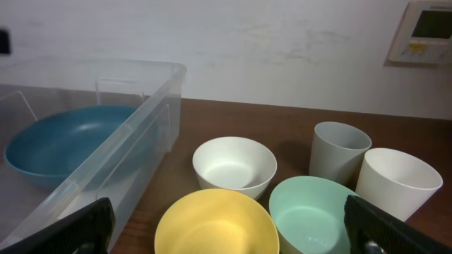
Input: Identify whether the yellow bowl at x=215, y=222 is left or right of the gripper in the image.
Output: Left, as far as I can tell.
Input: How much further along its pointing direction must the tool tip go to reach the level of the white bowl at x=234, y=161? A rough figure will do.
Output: 25 cm more.
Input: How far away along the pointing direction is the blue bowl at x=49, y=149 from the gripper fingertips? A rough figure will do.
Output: I'd say 25 cm.
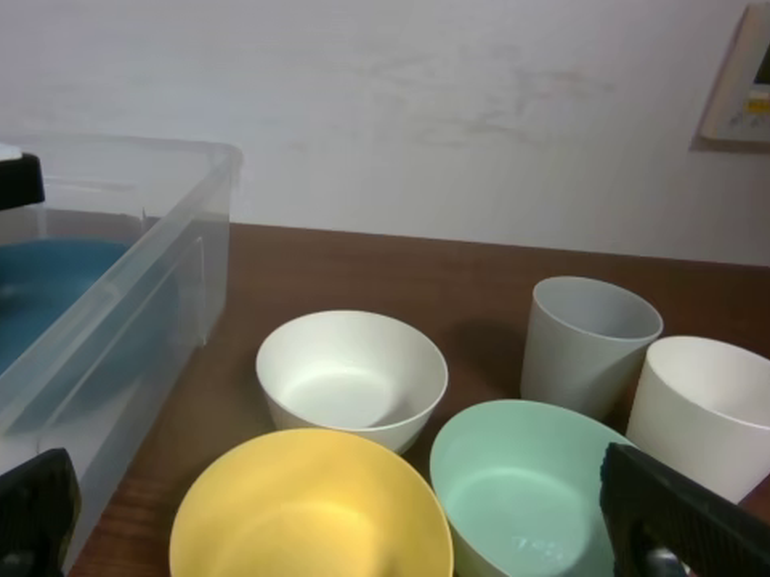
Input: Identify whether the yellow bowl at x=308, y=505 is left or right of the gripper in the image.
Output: Left, as far as I can tell.
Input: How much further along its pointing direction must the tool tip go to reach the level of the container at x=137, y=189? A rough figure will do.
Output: 38 cm more.
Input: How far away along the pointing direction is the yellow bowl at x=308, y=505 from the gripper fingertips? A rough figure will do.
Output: I'd say 13 cm.
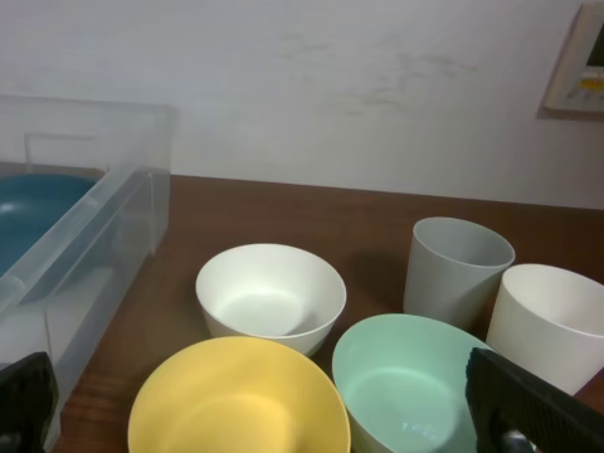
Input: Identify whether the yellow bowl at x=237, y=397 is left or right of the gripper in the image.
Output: Left, as far as I can tell.
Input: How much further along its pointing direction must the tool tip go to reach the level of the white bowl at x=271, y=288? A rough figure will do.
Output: 25 cm more.
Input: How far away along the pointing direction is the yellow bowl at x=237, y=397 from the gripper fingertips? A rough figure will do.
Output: I'd say 13 cm.
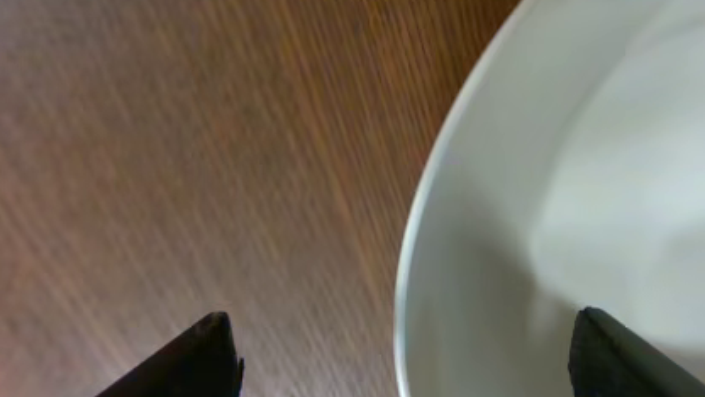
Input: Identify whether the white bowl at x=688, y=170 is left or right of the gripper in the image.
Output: Right, as far as I can tell.
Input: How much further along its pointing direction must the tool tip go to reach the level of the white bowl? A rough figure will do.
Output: 7 cm more.
